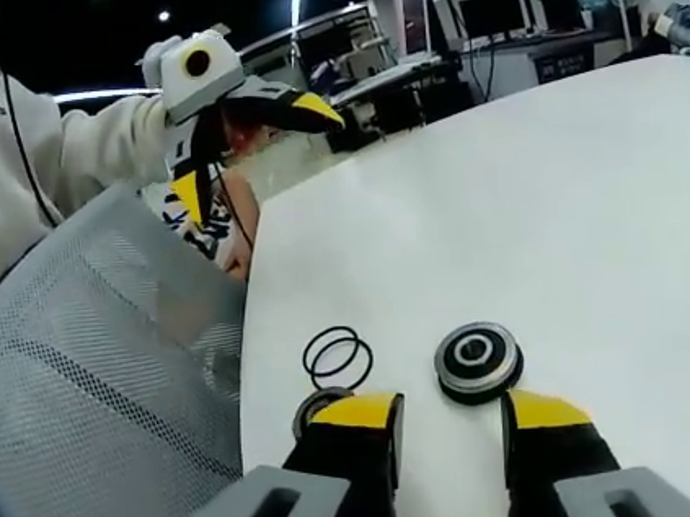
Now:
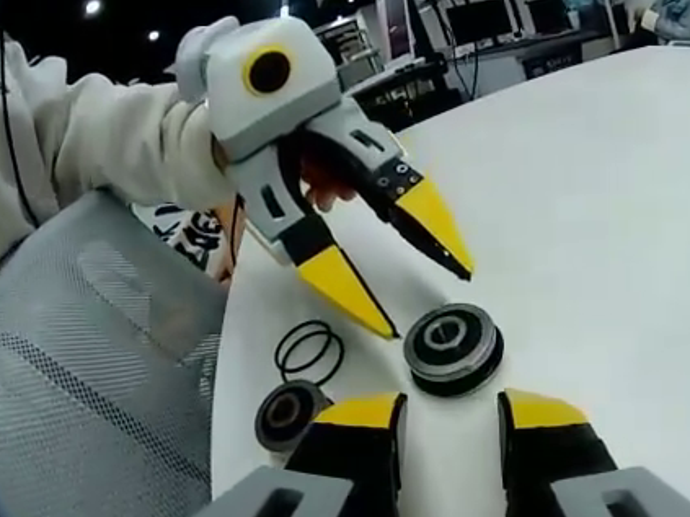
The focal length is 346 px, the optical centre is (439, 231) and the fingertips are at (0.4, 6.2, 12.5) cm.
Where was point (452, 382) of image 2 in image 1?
[479, 394]
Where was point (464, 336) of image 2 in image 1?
[490, 354]
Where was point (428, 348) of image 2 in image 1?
[458, 363]
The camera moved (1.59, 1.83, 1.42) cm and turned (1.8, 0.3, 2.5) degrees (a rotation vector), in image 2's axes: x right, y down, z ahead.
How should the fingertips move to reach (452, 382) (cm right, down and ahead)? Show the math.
Same point in image 1: (479, 394)
Lens distortion: too large to triangulate
Depth ≈ 13.2 cm
Right of the camera ≈ 0.5 cm
Down from the camera ≈ 6.2 cm
From the fingertips = (right, down, depth) − fingertips = (0.5, 6.2, 13.2) − (0.4, 6.2, 12.5) = (0.1, 0.0, 0.7) cm
Would closing now pinch that exact spot? maybe
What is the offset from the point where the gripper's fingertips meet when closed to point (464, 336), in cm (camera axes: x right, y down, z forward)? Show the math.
Same point in image 1: (490, 354)
Lens distortion: too large to triangulate
Depth ≈ 14.0 cm
Right of the camera ≈ 1.0 cm
Down from the camera ≈ 4.4 cm
From the fingertips = (right, down, depth) − fingertips = (1.0, 4.4, 14.0) − (0.4, 6.2, 12.5) = (0.6, -1.8, 1.5) cm
Would closing now pinch that exact spot? maybe
